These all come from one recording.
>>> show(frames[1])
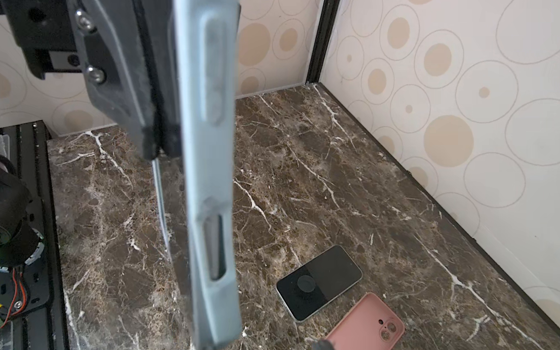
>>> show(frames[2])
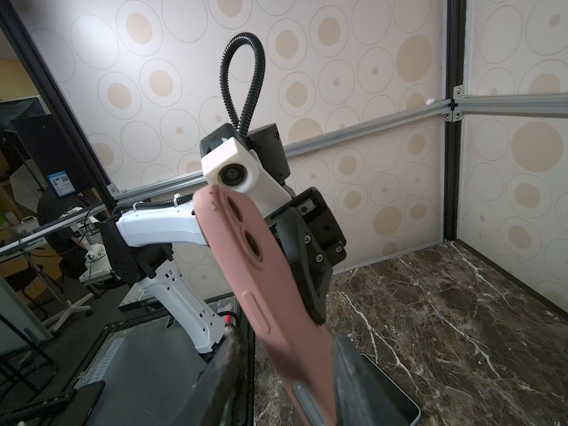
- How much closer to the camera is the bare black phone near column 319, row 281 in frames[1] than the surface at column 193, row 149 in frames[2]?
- 20.2 centimetres
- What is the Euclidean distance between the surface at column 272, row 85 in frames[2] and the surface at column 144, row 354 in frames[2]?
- 82.4 centimetres
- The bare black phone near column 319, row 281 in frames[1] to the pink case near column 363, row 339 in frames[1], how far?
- 10.2 centimetres
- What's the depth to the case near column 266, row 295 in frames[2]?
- 10.3 centimetres
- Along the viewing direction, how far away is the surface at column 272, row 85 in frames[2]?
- 63.8 centimetres
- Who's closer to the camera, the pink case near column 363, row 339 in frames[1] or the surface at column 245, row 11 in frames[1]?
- The pink case near column 363, row 339 in frames[1]
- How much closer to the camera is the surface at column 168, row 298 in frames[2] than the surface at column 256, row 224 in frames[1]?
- 8.3 centimetres
